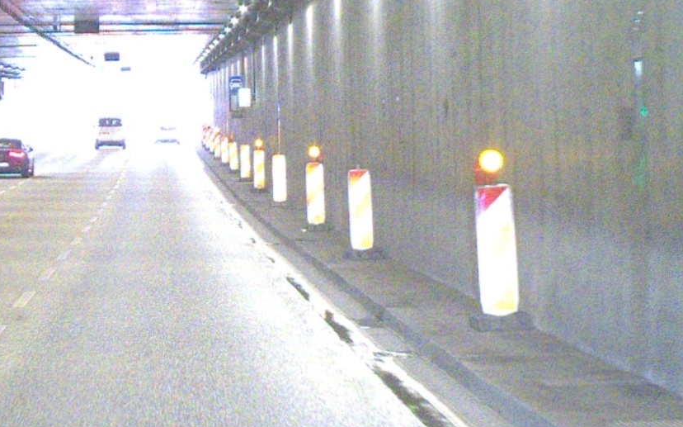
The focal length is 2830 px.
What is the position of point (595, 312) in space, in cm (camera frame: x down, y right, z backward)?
(71, 183, -2054)

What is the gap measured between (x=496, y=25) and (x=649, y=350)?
30.6 ft

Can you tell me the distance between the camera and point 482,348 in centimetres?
2124

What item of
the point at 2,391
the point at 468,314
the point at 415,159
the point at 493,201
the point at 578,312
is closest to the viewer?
the point at 2,391

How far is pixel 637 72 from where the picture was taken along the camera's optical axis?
18.9m

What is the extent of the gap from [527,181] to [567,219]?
1.95 ft

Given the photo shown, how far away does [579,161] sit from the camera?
21.6 metres

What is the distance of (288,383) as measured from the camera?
1955cm

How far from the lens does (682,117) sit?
1729cm

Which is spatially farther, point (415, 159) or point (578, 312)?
point (415, 159)

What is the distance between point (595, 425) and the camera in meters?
15.3

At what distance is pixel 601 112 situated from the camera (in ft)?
67.3

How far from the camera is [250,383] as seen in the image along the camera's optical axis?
19.6 m

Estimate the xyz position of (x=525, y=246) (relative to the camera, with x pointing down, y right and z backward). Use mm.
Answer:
(267, 1492, -22993)

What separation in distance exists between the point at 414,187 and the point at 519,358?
1741 centimetres

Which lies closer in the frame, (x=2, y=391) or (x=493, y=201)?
(x=2, y=391)

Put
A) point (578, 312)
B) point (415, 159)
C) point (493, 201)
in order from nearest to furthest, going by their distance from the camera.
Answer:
point (578, 312), point (493, 201), point (415, 159)

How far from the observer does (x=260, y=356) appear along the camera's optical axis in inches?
879

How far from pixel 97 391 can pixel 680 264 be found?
4.13 meters

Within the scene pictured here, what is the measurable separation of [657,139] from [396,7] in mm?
22092

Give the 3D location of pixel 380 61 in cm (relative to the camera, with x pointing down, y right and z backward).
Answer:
(-230, 60, -4319)

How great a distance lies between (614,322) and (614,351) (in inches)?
8.0

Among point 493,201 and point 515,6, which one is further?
point 493,201
